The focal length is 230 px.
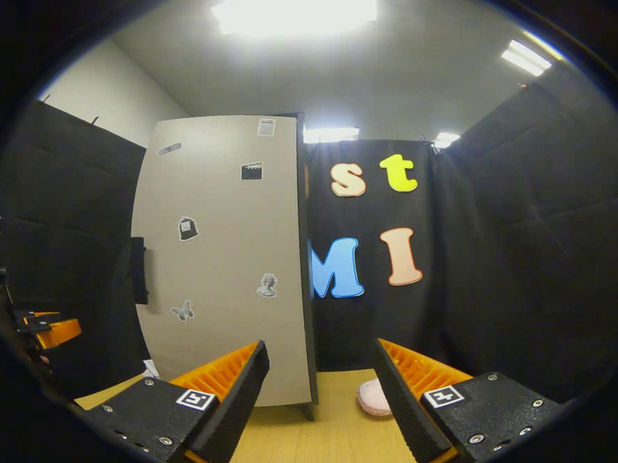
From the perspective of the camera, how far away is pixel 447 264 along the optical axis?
2.717 ft

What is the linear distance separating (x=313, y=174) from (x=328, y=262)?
1.672ft

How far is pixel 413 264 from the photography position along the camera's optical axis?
0.890 metres

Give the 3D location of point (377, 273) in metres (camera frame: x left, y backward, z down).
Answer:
(-0.291, -0.907, 0.201)

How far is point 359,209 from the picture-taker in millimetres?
1014

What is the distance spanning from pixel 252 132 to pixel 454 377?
51.4cm

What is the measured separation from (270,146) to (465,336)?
98.2 cm

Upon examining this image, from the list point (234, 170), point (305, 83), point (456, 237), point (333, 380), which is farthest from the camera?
point (305, 83)

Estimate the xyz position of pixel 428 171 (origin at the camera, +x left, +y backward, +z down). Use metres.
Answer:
(-0.631, -1.030, -0.372)

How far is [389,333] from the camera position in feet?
2.679

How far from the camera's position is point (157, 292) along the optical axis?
0.314 m

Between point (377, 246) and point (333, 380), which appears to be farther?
point (377, 246)

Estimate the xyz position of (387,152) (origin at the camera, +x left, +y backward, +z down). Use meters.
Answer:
(-0.424, -1.114, -0.500)

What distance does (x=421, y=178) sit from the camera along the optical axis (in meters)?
1.024

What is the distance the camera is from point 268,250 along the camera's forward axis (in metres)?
0.395

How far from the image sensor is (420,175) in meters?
1.030

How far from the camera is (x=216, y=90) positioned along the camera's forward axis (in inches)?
62.54

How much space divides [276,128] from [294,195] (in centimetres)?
18.5

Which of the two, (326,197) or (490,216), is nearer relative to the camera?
(490,216)

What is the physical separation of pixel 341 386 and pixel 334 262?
570 mm

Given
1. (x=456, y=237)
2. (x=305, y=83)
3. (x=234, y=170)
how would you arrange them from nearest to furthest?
(x=234, y=170)
(x=456, y=237)
(x=305, y=83)

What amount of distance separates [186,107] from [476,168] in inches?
99.04

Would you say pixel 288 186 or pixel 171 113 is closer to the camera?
pixel 288 186
